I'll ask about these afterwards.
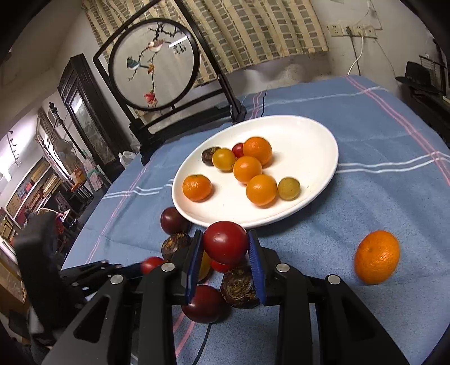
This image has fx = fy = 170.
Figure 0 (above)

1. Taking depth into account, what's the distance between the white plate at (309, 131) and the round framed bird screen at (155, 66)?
Approximately 43.4 cm.
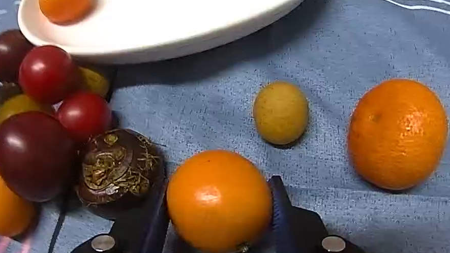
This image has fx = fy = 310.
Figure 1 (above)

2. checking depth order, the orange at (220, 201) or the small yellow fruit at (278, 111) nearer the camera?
Pretty sure it's the orange.
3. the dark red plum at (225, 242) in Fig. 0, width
roughly 3.3 cm
